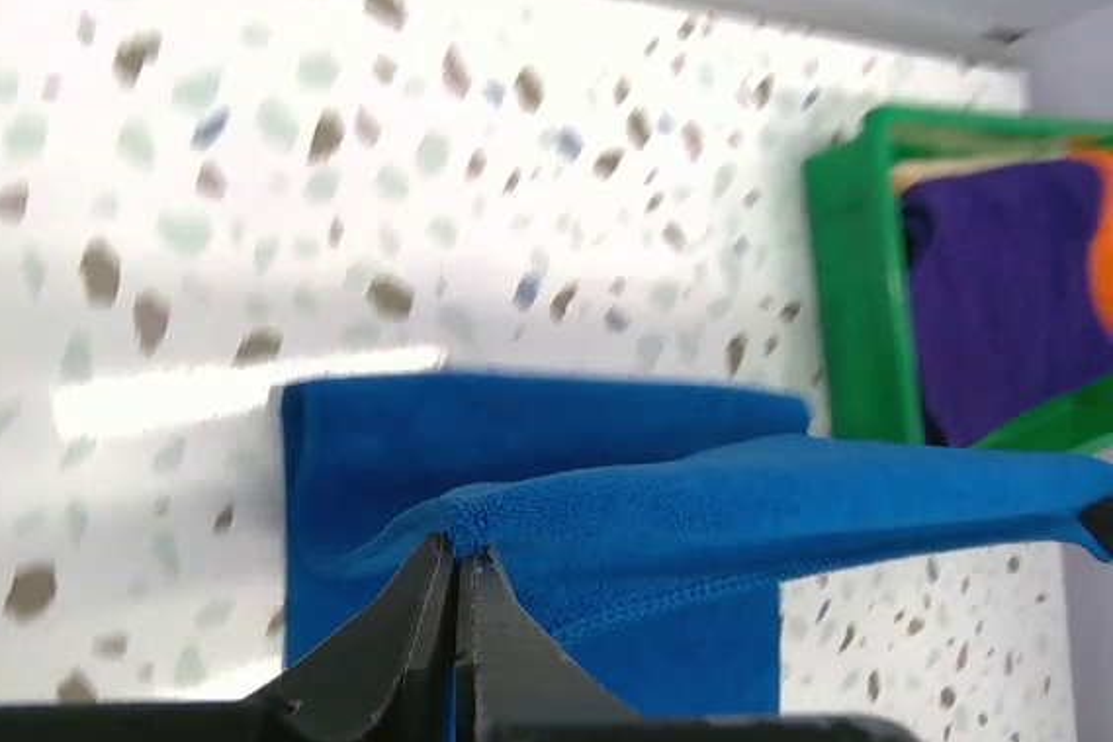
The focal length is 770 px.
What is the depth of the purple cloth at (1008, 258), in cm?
54.7
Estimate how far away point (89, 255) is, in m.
0.268
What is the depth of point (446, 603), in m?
0.107
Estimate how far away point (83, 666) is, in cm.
26.6
